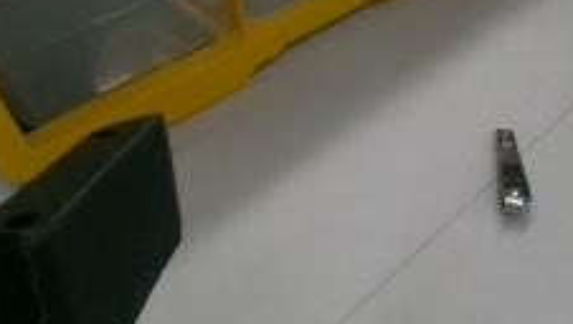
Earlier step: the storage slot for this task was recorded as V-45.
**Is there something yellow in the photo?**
Yes, there is.

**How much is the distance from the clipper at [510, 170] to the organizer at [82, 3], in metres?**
0.196

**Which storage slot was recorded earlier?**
The storage slot recorded earlier was V-45.

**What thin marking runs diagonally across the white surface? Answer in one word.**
Line

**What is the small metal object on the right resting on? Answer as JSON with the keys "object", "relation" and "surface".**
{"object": "small metal object", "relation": "on", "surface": "white surface"}

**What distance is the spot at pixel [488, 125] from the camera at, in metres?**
0.268

